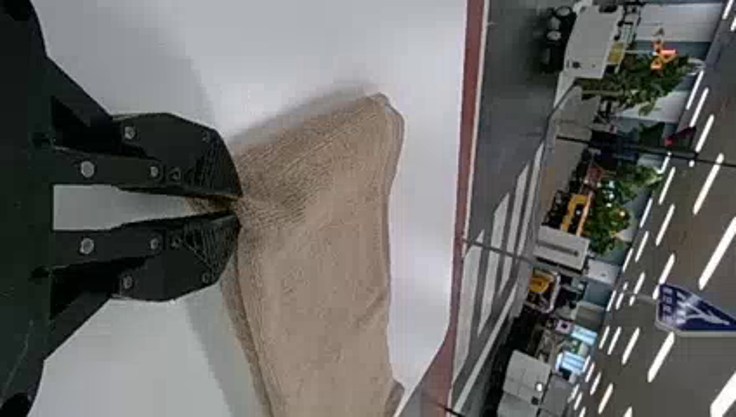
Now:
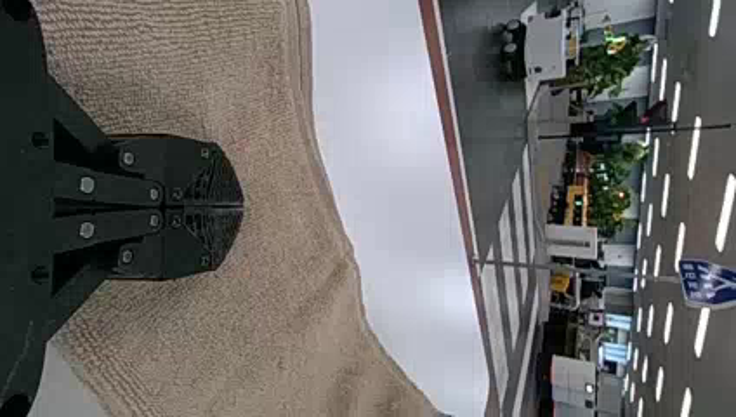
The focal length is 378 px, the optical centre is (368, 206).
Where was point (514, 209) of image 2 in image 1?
[514, 201]
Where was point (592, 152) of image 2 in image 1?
[605, 167]
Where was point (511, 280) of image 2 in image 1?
[493, 268]
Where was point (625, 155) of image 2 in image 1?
[637, 178]
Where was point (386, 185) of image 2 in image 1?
[387, 50]
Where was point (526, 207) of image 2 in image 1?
[527, 203]
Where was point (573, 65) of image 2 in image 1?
[612, 72]
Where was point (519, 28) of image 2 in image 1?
[569, 17]
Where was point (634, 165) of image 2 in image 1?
[642, 190]
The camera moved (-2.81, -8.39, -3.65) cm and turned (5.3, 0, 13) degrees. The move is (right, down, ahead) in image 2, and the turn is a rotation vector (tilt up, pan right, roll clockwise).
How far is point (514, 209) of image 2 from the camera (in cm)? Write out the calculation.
Same point in image 1: (514, 201)
Lens distortion: small
Without the rotation = (514, 201) rotated by (-5.3, 0, -13) degrees = (513, 203)
Shift in y = 203 − 209 = -6 px, too small to triangulate
Depth ≈ 519.5 cm
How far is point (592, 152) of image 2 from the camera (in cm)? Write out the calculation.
Same point in image 1: (605, 167)
Lens distortion: small
Without the rotation = (605, 167) rotated by (-5.3, 0, -13) degrees = (591, 150)
Shift in y = 150 − 152 = -2 px, too small to triangulate
Depth ≈ 1111.7 cm
